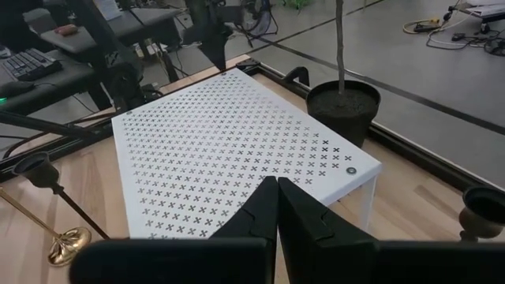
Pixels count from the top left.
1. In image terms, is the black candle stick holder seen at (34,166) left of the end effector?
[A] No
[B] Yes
B
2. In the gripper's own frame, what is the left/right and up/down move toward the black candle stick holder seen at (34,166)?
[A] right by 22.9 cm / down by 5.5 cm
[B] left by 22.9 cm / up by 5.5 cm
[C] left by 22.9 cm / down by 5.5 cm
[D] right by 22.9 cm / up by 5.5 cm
C
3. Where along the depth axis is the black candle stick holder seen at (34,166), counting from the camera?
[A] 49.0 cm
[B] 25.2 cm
B
